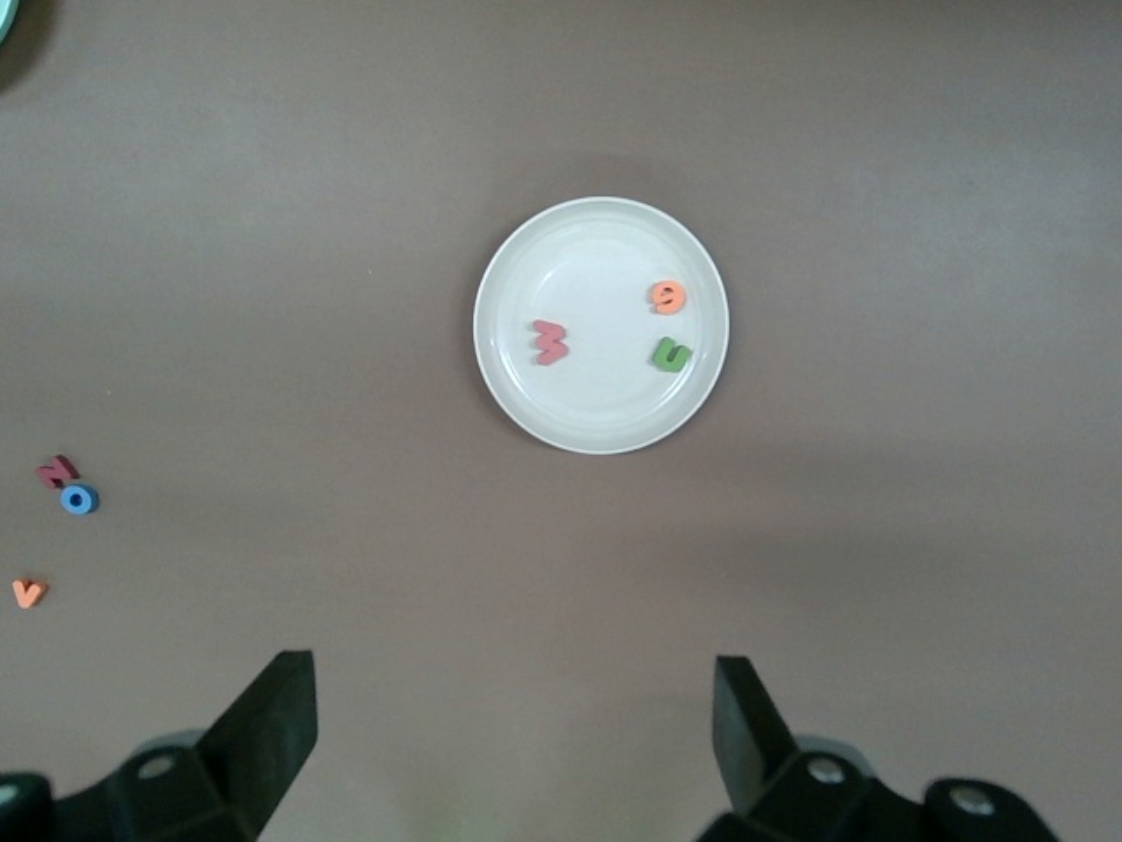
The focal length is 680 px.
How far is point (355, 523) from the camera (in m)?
0.581
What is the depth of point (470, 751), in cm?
62.6
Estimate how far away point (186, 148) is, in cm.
51.9
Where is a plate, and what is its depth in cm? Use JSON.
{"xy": [582, 271], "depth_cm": 53.6}
